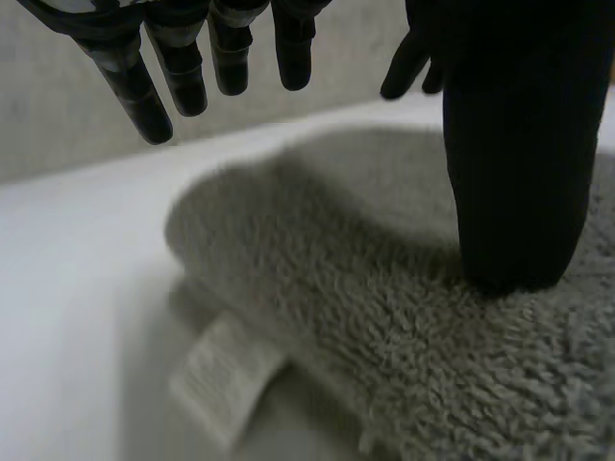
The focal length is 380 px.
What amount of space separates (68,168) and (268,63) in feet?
1.223

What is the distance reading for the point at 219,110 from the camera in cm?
66.0

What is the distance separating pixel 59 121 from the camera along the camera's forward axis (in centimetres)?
55.2

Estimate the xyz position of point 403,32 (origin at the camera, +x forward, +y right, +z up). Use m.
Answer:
(0.767, 0.194, 0.414)

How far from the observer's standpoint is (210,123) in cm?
66.1

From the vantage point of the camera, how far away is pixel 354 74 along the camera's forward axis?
0.760 meters

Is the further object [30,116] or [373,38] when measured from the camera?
[373,38]

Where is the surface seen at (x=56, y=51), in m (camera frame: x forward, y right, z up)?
(0.523, -0.353, 0.256)

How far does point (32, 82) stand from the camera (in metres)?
0.522

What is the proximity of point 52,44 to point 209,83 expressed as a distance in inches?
8.70

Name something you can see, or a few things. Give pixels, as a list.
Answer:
- white label (226, 378)

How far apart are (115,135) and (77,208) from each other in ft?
0.584

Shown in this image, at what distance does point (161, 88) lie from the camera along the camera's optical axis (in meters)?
0.604

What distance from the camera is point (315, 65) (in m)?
0.715

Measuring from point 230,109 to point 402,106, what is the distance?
348 millimetres

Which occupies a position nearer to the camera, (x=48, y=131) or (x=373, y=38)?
(x=48, y=131)

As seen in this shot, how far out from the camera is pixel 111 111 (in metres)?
0.580
